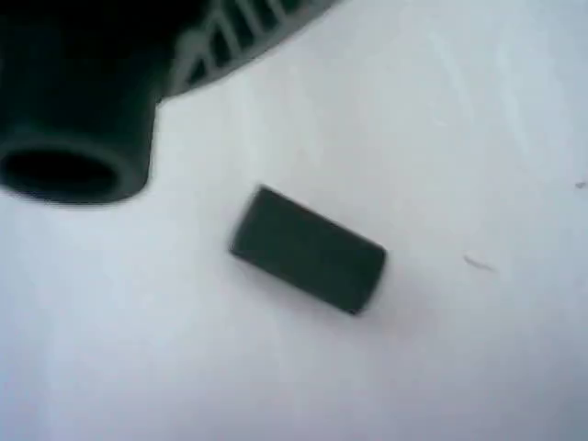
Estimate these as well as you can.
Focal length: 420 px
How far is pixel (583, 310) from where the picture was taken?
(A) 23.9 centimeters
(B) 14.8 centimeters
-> A
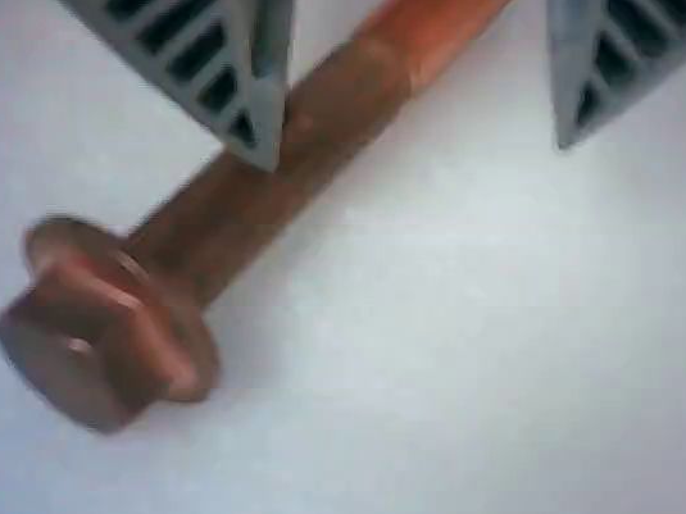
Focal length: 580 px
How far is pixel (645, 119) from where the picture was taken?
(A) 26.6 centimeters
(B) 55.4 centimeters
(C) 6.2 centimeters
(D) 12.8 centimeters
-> D
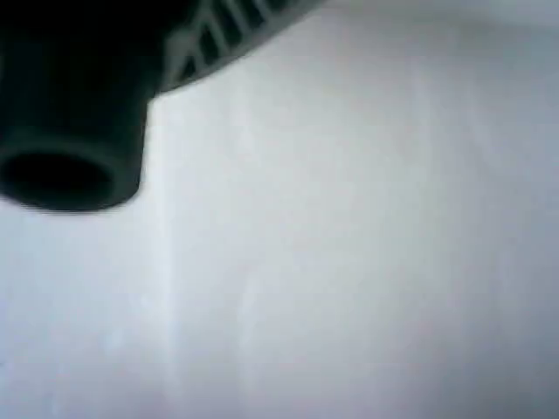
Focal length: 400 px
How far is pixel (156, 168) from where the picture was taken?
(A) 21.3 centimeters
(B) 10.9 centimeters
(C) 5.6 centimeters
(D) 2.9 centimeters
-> A
